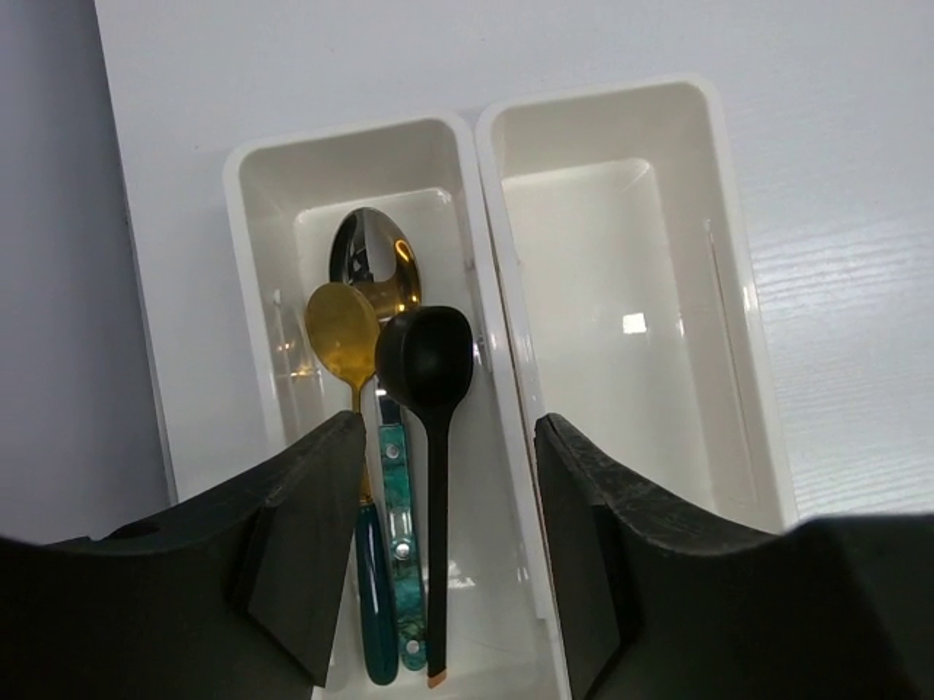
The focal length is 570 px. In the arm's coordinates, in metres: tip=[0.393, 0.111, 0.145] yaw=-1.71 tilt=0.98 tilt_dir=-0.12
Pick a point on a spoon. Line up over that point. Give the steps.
Spoon: pixel (426, 343)
Spot straight below the gripper: (466, 416)
Error right in the picture ≈ -0.014 m
Error up in the picture ≈ 0.030 m
Picture right, in the arm's axes = (cos(yaw), sin(yaw)) = (cos(-1.71), sin(-1.71)) = (-0.139, -0.990)
Picture up, in the arm's axes = (-sin(yaw), cos(yaw)) = (0.990, -0.139)
Move = error right * picture right + error up * picture up = -0.014 * (-0.139, -0.990) + 0.030 * (0.990, -0.139) = (0.032, 0.010) m
Goal = tip + move = (0.393, 0.111) + (0.032, 0.010) = (0.425, 0.121) m
Distance to move = sqrt(0.032^2 + 0.010^2) = 0.034 m
Lined up before the move (within 0.02 m)? 0.034 >= 0.02, so no
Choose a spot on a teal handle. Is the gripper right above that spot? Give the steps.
Teal handle: pixel (377, 616)
Spot straight below the gripper: (466, 416)
Error right in the picture ≈ -0.041 m
Error up in the picture ≈ -0.091 m
Picture right, in the arm's axes = (cos(yaw), sin(yaw)) = (cos(-1.71), sin(-1.71)) = (-0.139, -0.990)
Picture up, in the arm's axes = (-sin(yaw), cos(yaw)) = (0.990, -0.139)
Move = error right * picture right + error up * picture up = -0.041 * (-0.139, -0.990) + (-0.091) * (0.990, -0.139) = (-0.084, 0.053) m
Goal = tip + move = (0.393, 0.111) + (-0.084, 0.053) = (0.309, 0.164) m
Distance to move = sqrt((-0.084)^2 + 0.053^2) = 0.099 m
Lined up (within 0.02 m)? 0.099 >= 0.02, so no
